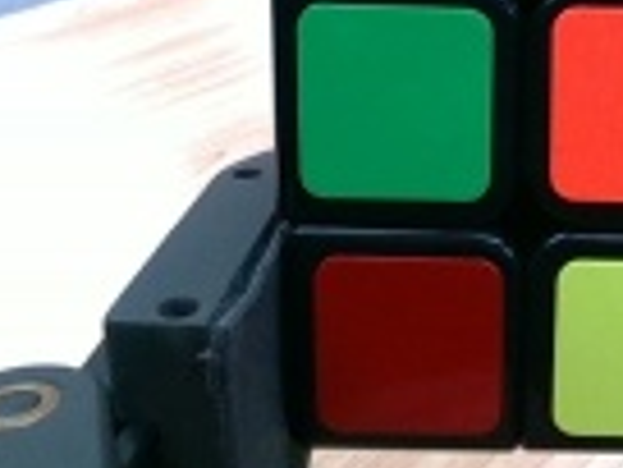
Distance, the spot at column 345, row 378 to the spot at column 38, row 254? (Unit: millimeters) Roughly 243 mm.
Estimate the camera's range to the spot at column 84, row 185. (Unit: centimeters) It's 34.6 cm away.
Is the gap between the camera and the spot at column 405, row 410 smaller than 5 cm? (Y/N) N
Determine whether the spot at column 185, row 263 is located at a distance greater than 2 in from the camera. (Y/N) Y
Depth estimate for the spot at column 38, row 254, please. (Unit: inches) 12.5 in or so.
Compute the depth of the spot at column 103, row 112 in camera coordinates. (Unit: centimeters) Depth: 38.9 cm.
